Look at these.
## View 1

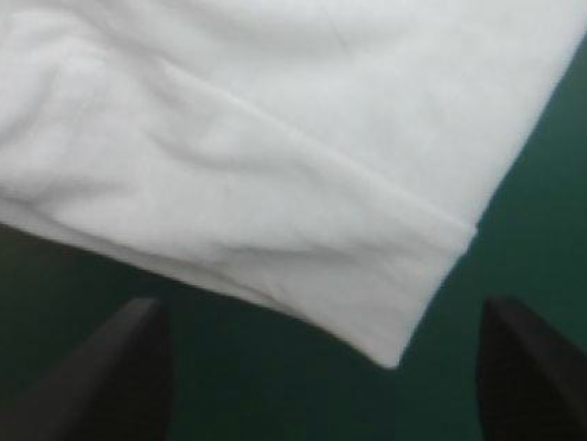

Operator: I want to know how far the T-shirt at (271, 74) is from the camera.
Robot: about 14.9 centimetres
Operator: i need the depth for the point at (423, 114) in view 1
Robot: about 15.2 centimetres
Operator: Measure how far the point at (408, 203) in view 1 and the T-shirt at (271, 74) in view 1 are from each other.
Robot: about 4.3 centimetres
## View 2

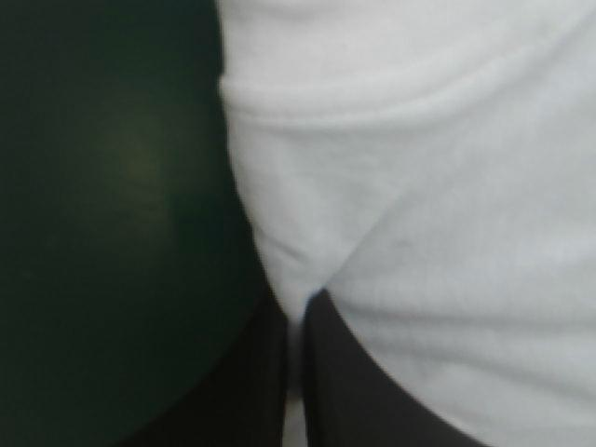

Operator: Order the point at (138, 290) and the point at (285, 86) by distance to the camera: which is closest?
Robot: the point at (285, 86)
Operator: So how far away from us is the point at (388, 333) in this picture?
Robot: about 12.2 centimetres
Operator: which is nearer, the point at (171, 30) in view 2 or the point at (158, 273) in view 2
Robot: the point at (171, 30) in view 2
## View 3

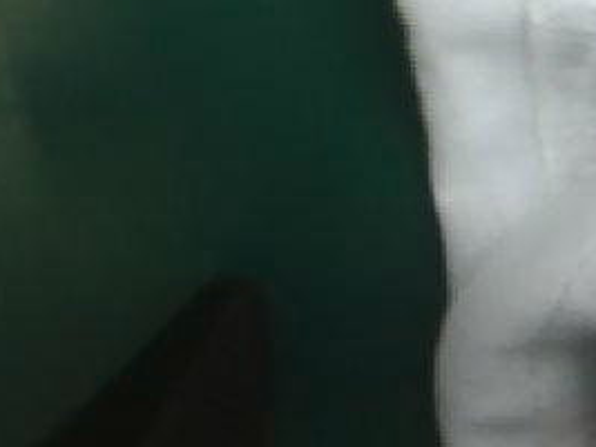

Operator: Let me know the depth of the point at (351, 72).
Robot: about 11.3 centimetres
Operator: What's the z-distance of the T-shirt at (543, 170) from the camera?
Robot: about 10.9 centimetres
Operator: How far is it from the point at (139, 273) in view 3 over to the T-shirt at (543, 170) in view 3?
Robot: about 4.7 centimetres
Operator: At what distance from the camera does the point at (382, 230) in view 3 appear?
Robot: about 12.1 centimetres
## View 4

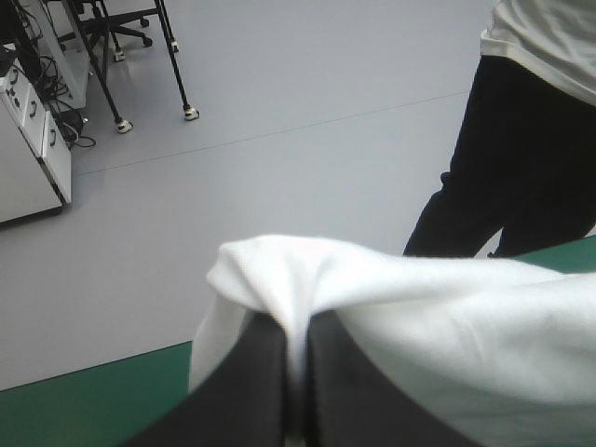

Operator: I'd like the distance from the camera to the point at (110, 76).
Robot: about 296.2 centimetres
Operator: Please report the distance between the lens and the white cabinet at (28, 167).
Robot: about 184.9 centimetres
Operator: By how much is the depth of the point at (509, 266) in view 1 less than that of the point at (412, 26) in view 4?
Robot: 293.8 centimetres
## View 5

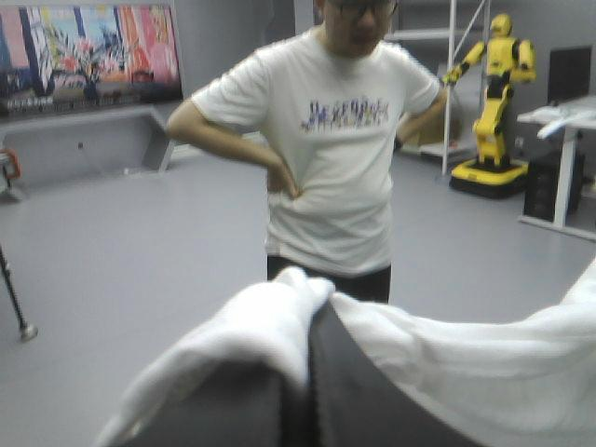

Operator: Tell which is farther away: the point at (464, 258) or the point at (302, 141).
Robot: the point at (464, 258)
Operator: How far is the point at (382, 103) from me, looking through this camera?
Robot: about 110.7 centimetres
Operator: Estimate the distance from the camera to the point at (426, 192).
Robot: about 406.7 centimetres
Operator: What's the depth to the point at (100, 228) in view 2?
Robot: about 11.9 centimetres
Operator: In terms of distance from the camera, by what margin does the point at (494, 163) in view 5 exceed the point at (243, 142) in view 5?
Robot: about 297.6 centimetres
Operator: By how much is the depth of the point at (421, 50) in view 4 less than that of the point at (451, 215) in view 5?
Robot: 72.0 centimetres
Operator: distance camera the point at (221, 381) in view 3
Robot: about 10.3 centimetres
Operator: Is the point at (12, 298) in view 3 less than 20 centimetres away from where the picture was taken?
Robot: yes
